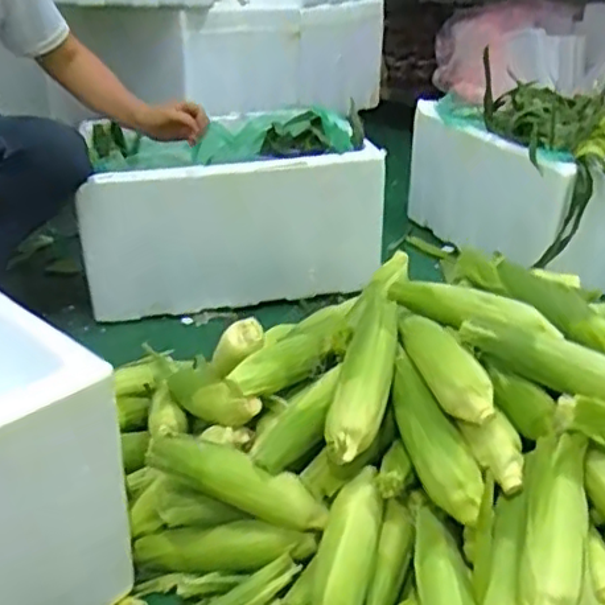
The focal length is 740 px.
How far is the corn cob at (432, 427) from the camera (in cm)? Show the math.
Endpoints: (393, 373), (477, 521)
True size ≈ 19.0 cm
Size in the image = √((477 − 393)² + (521 − 373)²) = 170 px
Depth = focal length × true size ÷ size in the image = 740 × 19.0 ÷ 170 = 82.7 cm
